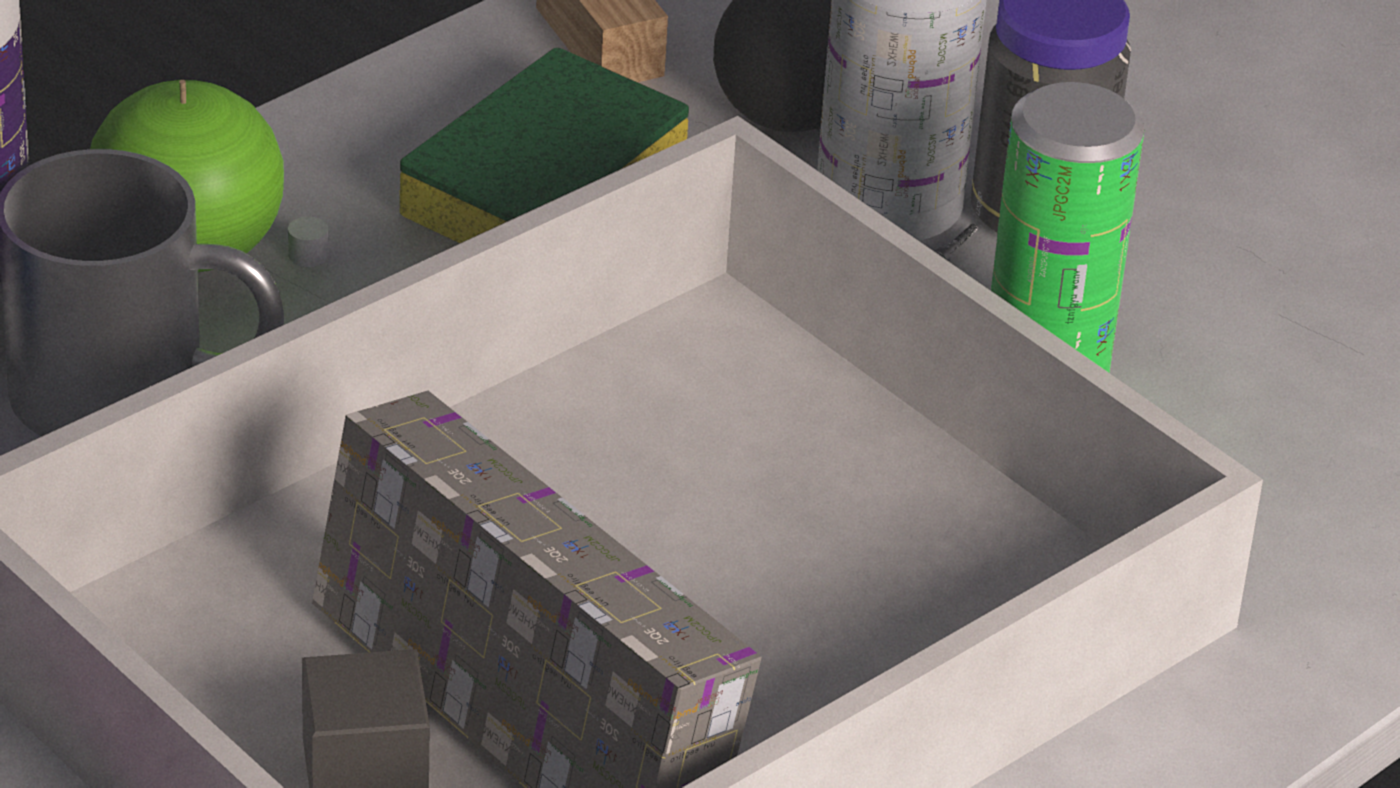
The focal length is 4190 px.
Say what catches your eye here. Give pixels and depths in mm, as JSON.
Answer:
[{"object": "box", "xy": [523, 611], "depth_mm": 1503}, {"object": "bolt", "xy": [956, 242], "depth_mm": 1811}]

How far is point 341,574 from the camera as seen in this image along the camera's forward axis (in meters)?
1.58

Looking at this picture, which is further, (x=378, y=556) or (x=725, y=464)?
(x=725, y=464)

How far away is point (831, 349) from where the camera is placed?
1752 mm

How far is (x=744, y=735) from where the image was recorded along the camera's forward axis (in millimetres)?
1565

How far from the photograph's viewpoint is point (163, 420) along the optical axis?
1.59m

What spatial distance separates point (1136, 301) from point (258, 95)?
161.4 centimetres

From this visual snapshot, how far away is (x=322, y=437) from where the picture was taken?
1663 millimetres

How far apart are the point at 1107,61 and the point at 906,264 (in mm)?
145

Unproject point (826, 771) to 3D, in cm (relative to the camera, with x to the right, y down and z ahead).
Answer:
(4.5, 13.3, 147.8)

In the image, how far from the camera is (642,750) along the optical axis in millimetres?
1471

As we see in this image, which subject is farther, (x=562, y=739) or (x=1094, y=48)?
(x=1094, y=48)

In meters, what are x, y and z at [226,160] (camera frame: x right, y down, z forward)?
(-0.195, -0.096, 1.729)

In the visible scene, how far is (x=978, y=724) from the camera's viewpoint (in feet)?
5.03

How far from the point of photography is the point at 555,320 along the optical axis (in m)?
1.73

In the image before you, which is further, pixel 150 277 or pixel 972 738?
pixel 150 277

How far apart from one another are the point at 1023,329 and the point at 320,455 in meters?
0.28

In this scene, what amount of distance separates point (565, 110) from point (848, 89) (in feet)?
0.43
